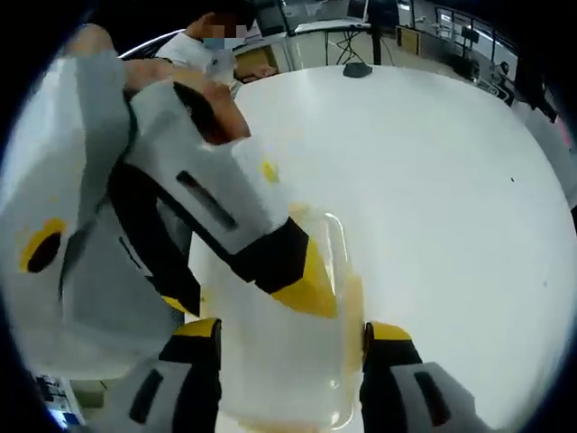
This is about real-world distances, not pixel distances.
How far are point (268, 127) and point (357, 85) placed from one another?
249 mm

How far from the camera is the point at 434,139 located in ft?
0.739

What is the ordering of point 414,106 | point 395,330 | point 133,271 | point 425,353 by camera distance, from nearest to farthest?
point 395,330 < point 425,353 < point 133,271 < point 414,106

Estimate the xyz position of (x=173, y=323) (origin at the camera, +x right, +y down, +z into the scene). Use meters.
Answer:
(-0.167, 0.136, 0.212)

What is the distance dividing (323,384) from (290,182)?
247mm

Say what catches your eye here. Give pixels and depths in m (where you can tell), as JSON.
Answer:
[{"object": "person", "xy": [203, 50]}, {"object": "container", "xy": [279, 379], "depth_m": 0.156}]

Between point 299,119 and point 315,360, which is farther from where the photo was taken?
point 299,119

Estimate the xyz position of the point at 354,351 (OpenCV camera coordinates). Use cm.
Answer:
(6.5, 12.1, 15.2)

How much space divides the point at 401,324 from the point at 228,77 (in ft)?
3.129

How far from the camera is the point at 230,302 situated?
0.667 feet

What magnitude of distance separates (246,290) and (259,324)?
0.041 m

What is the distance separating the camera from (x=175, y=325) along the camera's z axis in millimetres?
213

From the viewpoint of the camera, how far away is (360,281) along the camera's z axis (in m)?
0.180

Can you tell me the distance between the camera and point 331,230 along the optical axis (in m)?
0.210

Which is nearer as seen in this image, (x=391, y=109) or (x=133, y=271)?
(x=133, y=271)

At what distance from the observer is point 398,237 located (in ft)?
0.613

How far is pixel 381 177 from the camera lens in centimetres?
22.1

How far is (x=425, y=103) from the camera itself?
267 mm
